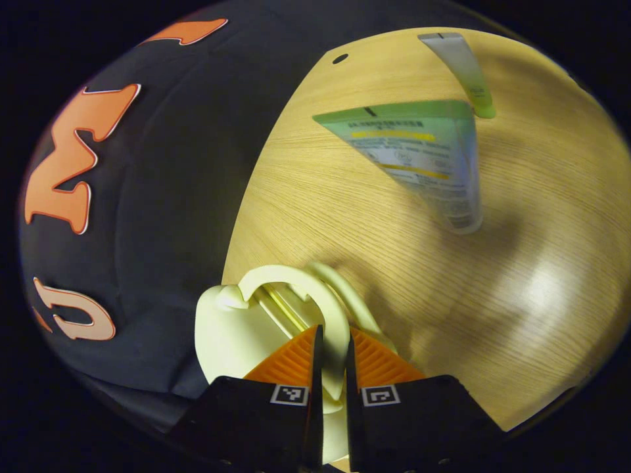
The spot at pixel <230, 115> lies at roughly 455 millimetres from the camera.
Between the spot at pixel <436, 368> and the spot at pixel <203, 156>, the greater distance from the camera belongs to the spot at pixel <203, 156>.
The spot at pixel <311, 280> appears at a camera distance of 158 millimetres.
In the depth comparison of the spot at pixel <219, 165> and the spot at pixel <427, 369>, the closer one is the spot at pixel <427, 369>.
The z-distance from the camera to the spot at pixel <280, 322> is 182 millimetres.
